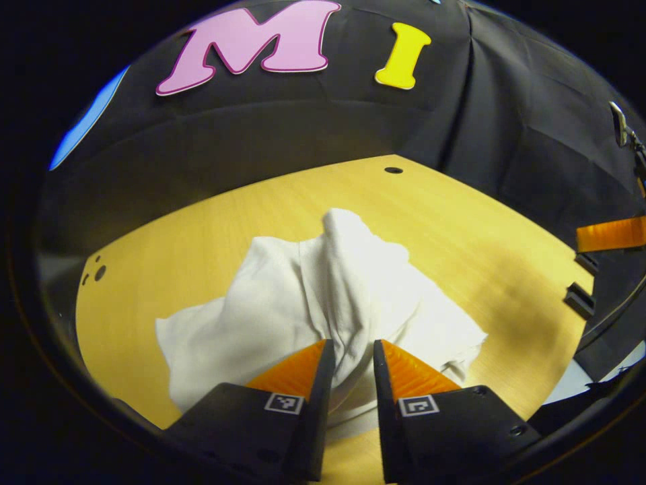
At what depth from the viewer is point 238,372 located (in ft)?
0.47

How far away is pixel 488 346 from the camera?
149 mm

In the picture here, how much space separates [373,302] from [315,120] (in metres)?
0.48

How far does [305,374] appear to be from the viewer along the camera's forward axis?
0.298 feet

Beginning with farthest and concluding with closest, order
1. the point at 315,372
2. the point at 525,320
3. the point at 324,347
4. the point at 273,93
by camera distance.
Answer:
the point at 273,93
the point at 525,320
the point at 324,347
the point at 315,372

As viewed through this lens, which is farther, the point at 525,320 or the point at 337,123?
the point at 337,123

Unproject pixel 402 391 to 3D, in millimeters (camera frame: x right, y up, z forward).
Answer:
(31, -75, 68)

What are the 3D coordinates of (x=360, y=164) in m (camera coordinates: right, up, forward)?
(0.100, 0.254, 0.574)

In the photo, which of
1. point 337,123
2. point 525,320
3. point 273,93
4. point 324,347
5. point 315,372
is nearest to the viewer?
point 315,372

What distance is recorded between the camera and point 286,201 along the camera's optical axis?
1.378ft

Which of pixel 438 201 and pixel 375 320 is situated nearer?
pixel 375 320

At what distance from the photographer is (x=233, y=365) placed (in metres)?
0.15

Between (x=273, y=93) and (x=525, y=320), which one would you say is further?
(x=273, y=93)

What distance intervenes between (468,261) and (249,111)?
506 mm

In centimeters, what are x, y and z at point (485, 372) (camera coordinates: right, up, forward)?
(15.0, -14.7, 12.6)

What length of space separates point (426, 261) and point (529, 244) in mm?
238

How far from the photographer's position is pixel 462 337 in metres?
0.14

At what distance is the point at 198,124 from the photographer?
321 millimetres

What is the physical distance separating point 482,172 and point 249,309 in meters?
0.84

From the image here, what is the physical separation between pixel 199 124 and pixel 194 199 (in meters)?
0.20

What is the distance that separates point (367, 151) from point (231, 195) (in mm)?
412

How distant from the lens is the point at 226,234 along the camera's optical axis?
34.6 cm

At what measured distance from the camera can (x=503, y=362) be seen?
0.419 feet
